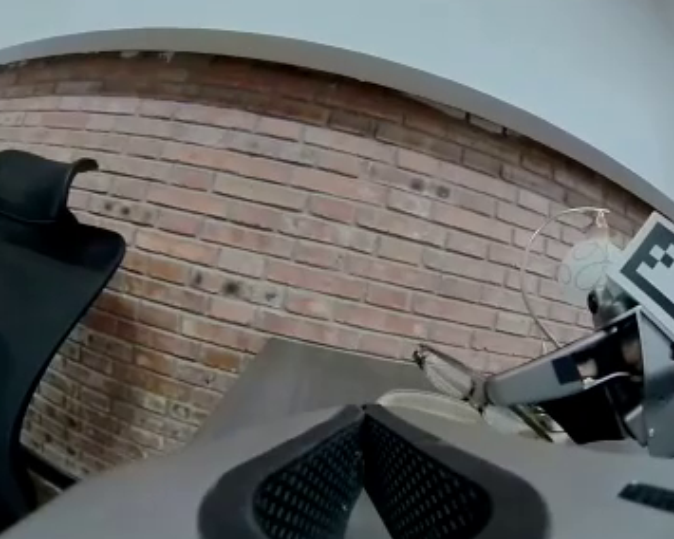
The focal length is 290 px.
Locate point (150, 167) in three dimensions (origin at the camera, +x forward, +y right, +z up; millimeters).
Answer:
(681, -506, 269)

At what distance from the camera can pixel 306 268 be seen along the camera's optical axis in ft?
2.264

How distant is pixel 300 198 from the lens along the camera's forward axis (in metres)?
0.692

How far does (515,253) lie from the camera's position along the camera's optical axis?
711mm

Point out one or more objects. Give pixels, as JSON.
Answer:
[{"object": "glasses", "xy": [447, 371]}]

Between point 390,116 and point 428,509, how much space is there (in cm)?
80.5

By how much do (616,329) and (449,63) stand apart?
69.9cm

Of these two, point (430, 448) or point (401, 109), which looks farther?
point (401, 109)

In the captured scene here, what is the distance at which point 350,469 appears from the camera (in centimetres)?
9.4

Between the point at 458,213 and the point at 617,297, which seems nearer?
the point at 617,297

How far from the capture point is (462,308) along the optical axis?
2.309 ft

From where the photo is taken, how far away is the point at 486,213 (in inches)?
27.93

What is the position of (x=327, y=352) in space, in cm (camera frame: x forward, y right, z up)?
(65.0, -2.3, -19.2)

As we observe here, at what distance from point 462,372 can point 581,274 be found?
34.0 centimetres

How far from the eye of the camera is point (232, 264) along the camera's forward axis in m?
0.684

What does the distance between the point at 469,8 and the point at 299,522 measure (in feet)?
3.336

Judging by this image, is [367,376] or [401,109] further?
[401,109]

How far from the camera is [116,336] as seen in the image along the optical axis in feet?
2.200
